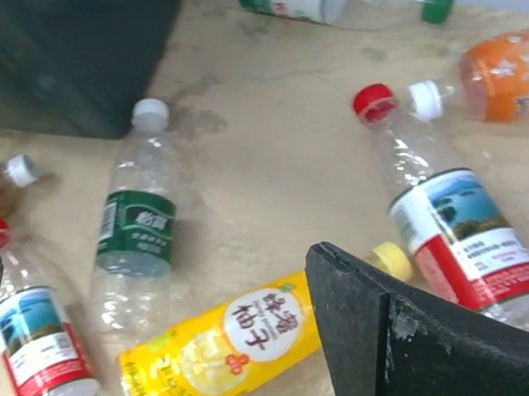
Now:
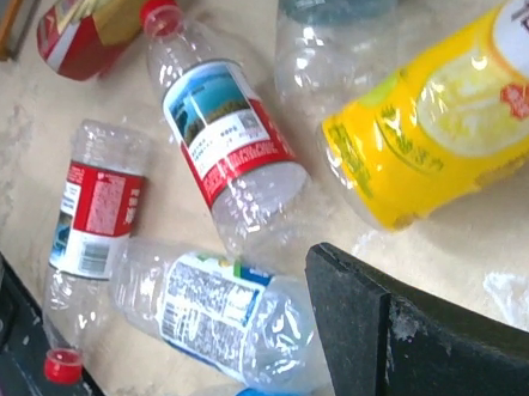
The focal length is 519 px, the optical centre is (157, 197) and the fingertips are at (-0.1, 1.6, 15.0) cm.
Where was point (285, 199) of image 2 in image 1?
out of view
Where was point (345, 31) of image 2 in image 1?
[136, 285]
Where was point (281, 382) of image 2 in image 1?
out of view
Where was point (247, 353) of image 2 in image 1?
out of view
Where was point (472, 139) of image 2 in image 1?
[209, 384]
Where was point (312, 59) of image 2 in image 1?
[115, 305]
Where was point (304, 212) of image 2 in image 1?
out of view
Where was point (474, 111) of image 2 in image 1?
[212, 367]
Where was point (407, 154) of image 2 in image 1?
[173, 389]
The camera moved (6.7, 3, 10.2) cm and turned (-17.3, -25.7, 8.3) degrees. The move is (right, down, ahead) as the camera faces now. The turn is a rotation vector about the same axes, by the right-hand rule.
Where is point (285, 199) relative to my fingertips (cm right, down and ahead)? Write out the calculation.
Same point in image 1: out of view, so can't triangulate
Depth ~ 29.5 cm
Right of the camera = (x - centre x) * depth / focal length = (285 - 157) * 29.5 / 519 = 7.3 cm
Down from the camera = (y - centre y) * depth / focal length = (199 - 197) * 29.5 / 519 = 0.1 cm
Offset = (right, down, depth) - fingertips = (7.3, 0.1, 29.5) - (-0.1, 1.6, 15.0) = (7.4, -1.5, 14.5) cm
Would closing now pinch that exact spot? no
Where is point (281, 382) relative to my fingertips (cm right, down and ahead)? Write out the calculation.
Same point in image 1: out of view, so can't triangulate
Depth ~ 26.9 cm
Right of the camera = (x - centre x) * depth / focal length = (281 - 157) * 26.9 / 519 = 6.4 cm
Down from the camera = (y - centre y) * depth / focal length = (382 - 197) * 26.9 / 519 = 9.6 cm
Offset = (right, down, depth) - fingertips = (6.4, 9.6, 26.9) - (-0.1, 1.6, 15.0) = (6.5, 8.0, 11.9) cm
Would closing now pinch that exact spot? no
